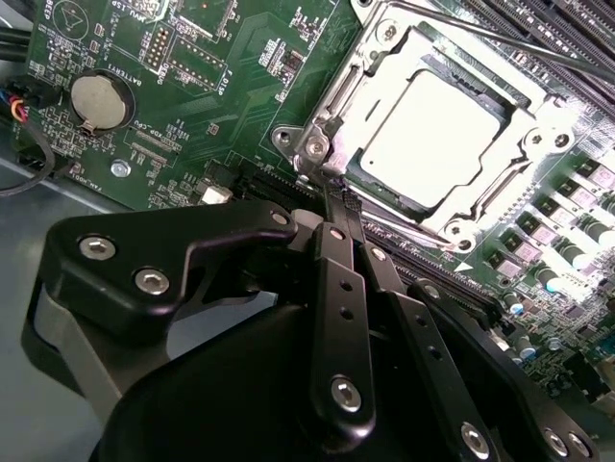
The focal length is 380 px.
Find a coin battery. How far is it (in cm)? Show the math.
Position in the image: (101, 101)
Edge pixels: (74, 114), (129, 86)
Apparent size = sqrt((129 - 74)^2 + (114 - 86)^2) = 62 px
True size ≈ 2.4 cm
Distance = focal length * true size / apparent size = 380 * 2.4 / 62 = 14.7 cm
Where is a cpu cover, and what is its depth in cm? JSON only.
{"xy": [538, 126], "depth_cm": 14.1}
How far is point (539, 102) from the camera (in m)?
0.14
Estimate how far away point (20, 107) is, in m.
0.13
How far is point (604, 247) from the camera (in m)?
0.17
